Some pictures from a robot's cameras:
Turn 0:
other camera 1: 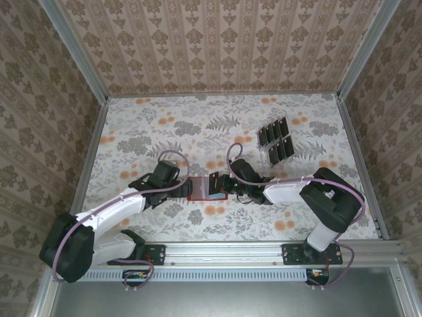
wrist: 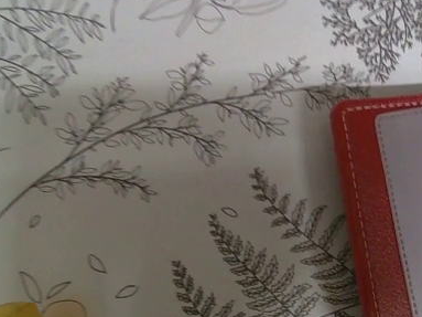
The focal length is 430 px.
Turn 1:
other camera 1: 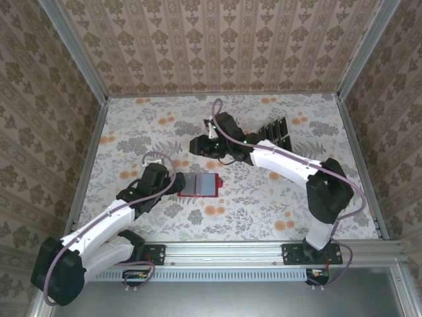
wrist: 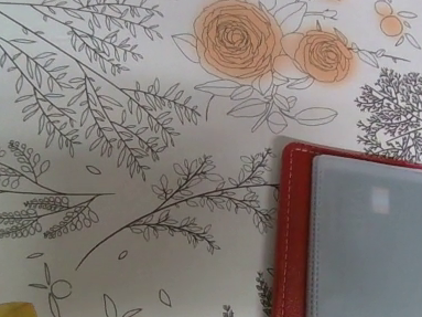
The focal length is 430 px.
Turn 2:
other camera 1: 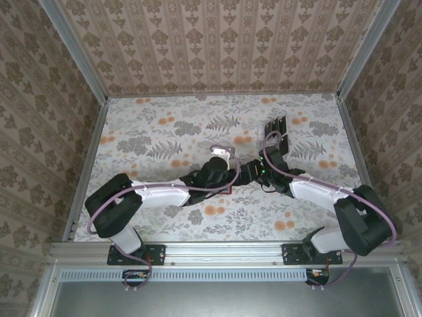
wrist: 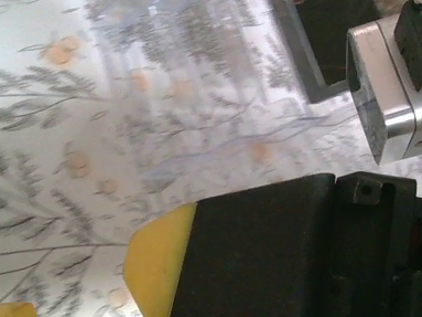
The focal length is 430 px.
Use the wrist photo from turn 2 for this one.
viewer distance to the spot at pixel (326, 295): 10.2 cm
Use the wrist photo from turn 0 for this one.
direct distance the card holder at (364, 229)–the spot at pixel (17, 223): 10.4 cm
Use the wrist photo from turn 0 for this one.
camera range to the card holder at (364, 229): 12.7 cm
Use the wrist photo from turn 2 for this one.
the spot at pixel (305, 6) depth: 24.2 cm
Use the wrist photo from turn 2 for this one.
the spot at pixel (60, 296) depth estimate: 18.8 cm
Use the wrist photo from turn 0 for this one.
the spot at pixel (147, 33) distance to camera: 13.8 cm
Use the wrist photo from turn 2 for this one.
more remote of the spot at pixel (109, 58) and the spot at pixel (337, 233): the spot at pixel (109, 58)
